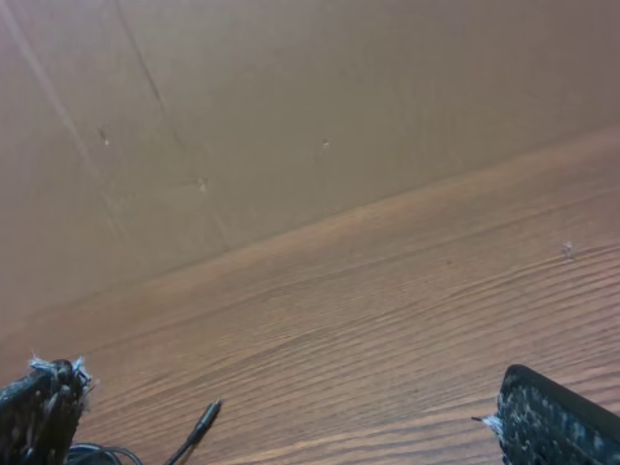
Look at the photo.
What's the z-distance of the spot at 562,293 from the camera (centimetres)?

34.4 cm.

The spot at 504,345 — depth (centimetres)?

31.9 cm.

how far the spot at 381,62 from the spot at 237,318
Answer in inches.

14.7 in.

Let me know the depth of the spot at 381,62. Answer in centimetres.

54.9 cm.

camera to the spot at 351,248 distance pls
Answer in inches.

20.8 in.

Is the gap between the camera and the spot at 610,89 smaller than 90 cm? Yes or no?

Yes.

